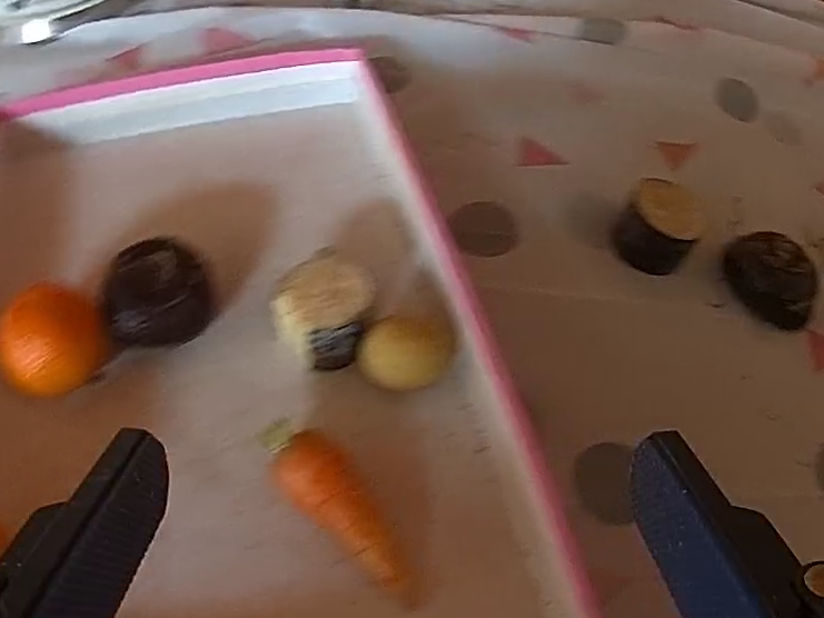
[request] For moving the pink tray located at <520, 431> to the dark round fruit located at <159, 290>, state the direction in the image: up or down.
[reply] Up
[request] Across the image, toward the carrot located at <335, 501>, which way does the dark round fruit located at <159, 290> need to go? Left or right?
[reply] Right
[request] Looking at this image, is the pale yellow fruit located at <405, 351> placed to the right or the left of the dark round fruit located at <159, 290>?
[reply] Right
[request] The orange located at <50, 341>: which way does the carrot located at <335, 501> have to move to get there, right or left?
[reply] Left
[request] In comparison with the orange located at <50, 341>, is the pink tray located at <520, 431> positioned left or right in the photo?
[reply] Right
[request] Is the width of the pale yellow fruit located at <405, 351> under 10 millimetres?
[reply] No
[request] Picture-wise, is the orange located at <50, 341> up or down from the carrot located at <335, 501>?
[reply] Up
